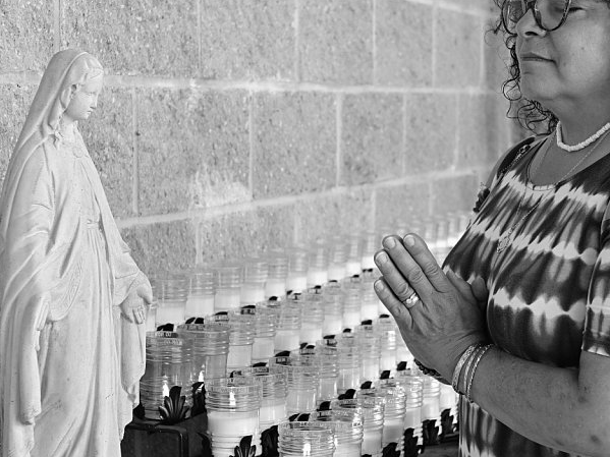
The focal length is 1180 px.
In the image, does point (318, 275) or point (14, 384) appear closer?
point (14, 384)

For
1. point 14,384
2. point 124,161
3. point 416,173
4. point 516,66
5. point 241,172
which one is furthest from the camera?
point 416,173

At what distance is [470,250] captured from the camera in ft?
6.53

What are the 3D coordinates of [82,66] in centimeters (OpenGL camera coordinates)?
(-33, 24, -178)

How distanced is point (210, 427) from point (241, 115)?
4.00 feet

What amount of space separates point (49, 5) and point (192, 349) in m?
0.73

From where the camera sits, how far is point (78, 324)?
1733mm

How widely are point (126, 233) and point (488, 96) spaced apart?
9.70 ft

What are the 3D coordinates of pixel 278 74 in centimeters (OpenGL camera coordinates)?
(-8, 44, -335)

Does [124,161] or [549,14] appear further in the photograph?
[124,161]

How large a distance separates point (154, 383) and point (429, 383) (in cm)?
65

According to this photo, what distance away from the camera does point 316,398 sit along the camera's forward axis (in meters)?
2.38

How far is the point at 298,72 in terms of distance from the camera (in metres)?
3.48

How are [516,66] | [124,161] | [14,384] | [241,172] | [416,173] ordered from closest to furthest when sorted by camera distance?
1. [14,384]
2. [516,66]
3. [124,161]
4. [241,172]
5. [416,173]

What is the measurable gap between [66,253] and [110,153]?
874 mm

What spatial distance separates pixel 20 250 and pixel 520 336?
749mm

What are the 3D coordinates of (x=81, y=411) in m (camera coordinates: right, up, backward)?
(-0.33, -0.27, -1.75)

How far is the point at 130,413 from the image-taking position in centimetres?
187

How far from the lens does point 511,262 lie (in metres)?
1.81

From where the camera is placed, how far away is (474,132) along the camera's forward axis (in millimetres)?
5119

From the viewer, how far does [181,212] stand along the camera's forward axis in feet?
9.47

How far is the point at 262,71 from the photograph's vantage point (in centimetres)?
326

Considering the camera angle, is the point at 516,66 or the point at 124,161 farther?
the point at 124,161
